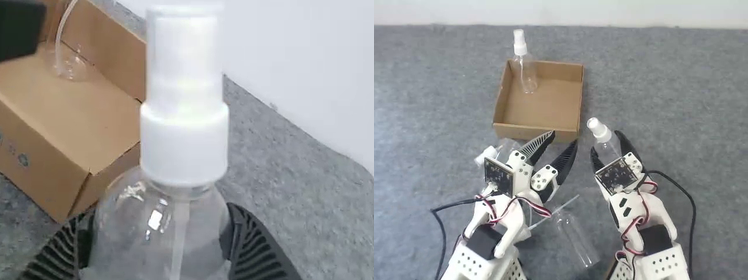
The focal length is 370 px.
<question>the depth at the bottle near (162,223) (m)?</question>
<answer>Approximately 0.106 metres.</answer>
<question>How far away does the surface at (271,144) sit from the point where this was shot (m)?</question>
<answer>I'd say 0.447 metres.</answer>
<question>Estimate the camera's range to the surface at (283,128). Use m.</question>
<answer>It's 0.493 metres away.</answer>
<question>Where along the depth axis is the surface at (371,207), counting from the camera (m)?</question>
<answer>Estimated at 0.459 metres.</answer>
<question>What's the extra depth of the surface at (325,174) beyond the surface at (90,104) (m)?</question>
<answer>By about 0.130 metres.</answer>
<question>distance from camera to the surface at (195,29) (m)?</question>
<answer>I'd say 0.085 metres.</answer>
